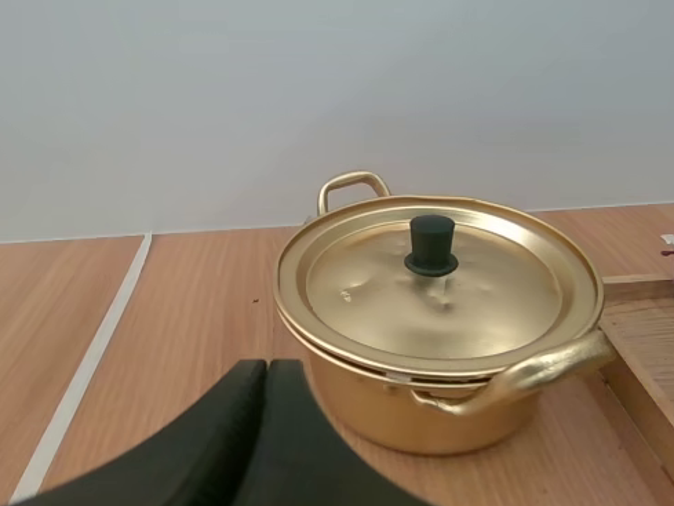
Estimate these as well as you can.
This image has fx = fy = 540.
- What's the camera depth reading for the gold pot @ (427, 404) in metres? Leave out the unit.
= 0.230
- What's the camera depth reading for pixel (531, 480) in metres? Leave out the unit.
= 0.259
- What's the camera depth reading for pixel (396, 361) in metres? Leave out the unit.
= 0.228
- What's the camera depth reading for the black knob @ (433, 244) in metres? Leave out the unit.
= 0.272
